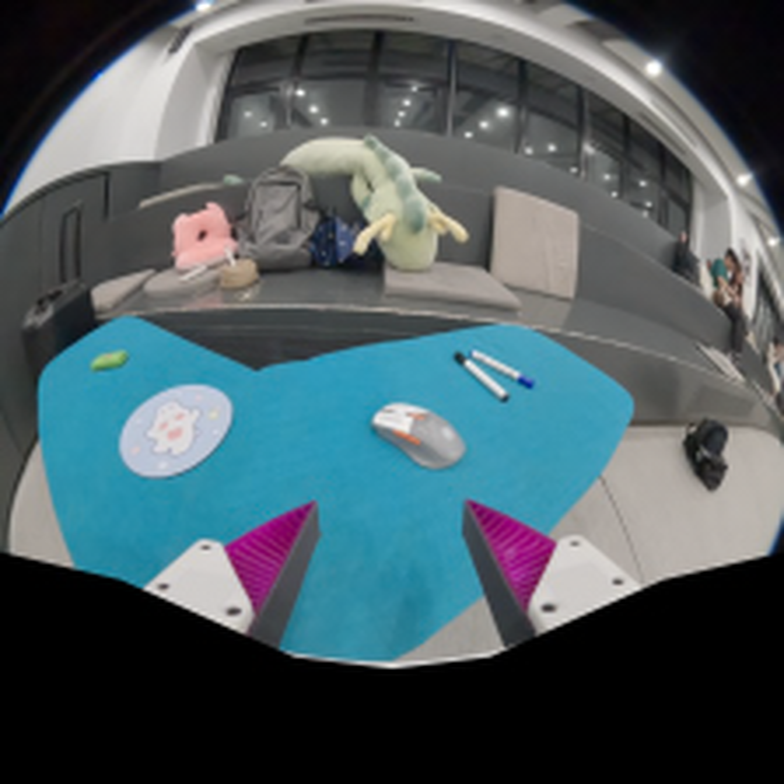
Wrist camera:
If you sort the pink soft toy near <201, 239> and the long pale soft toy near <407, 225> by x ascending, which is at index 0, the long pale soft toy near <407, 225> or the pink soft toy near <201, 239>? the pink soft toy
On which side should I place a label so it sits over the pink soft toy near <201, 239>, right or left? left
